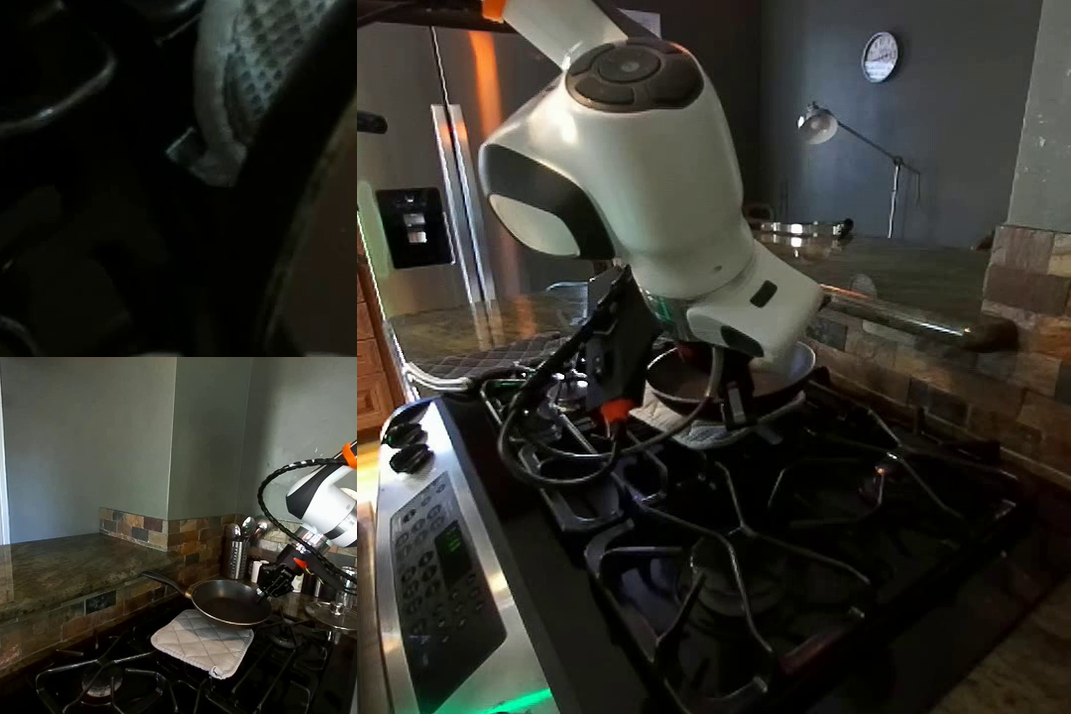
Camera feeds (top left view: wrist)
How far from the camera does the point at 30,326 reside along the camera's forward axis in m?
0.241

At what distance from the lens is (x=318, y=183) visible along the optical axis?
0.132m

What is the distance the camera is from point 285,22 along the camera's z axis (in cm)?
21.8

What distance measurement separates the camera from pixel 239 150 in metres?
0.230

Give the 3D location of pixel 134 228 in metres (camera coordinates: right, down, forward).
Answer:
(-0.015, 0.017, 0.278)

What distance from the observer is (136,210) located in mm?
274

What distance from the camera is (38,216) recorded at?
266 millimetres

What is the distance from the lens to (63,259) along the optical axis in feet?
0.875

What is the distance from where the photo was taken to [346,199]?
0.613ft

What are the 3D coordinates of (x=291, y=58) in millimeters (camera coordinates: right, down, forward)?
(28, -30, 224)

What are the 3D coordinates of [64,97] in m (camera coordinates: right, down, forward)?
(-0.028, -0.019, 0.204)

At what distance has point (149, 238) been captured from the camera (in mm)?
285
